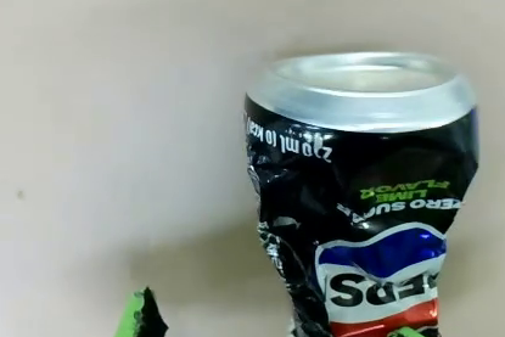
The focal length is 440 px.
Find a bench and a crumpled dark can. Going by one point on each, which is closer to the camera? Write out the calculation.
Bench: pixel (61, 135), depth: about 14.2 cm
Crumpled dark can: pixel (365, 231), depth: about 10.6 cm
Compare the depths: 10.6 < 14.2
Closer: crumpled dark can
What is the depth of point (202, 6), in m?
0.135
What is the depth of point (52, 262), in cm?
15.2
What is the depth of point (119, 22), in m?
0.135
